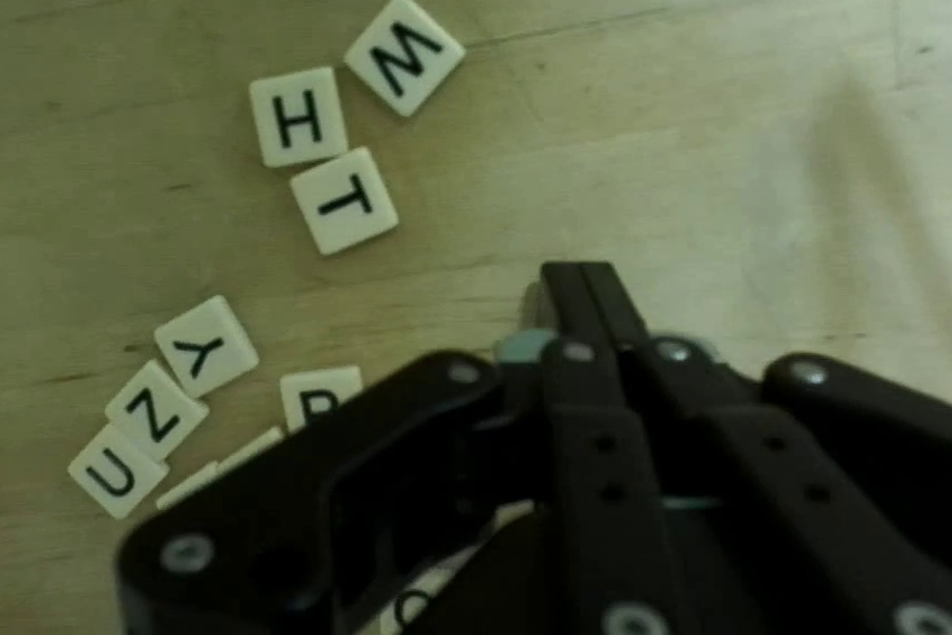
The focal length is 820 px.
How wide is the tile seen at (406, 55), for grasping purposes in centimetres? A rough figure will do.
Answer:
2
